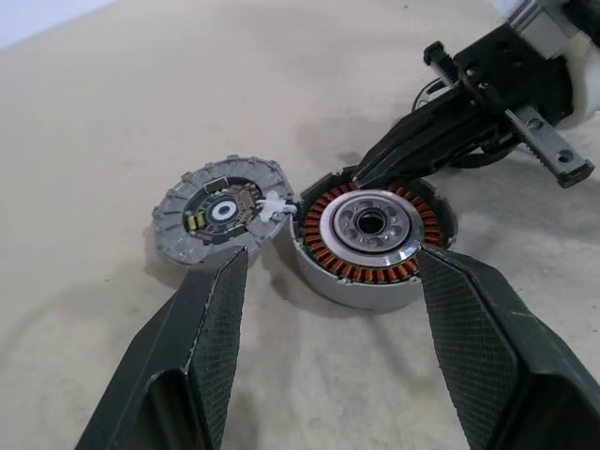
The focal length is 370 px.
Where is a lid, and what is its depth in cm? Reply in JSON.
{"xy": [234, 202], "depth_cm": 23.6}
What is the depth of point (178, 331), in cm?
6.6
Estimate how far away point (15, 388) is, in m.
0.189
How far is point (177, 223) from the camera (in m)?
0.229
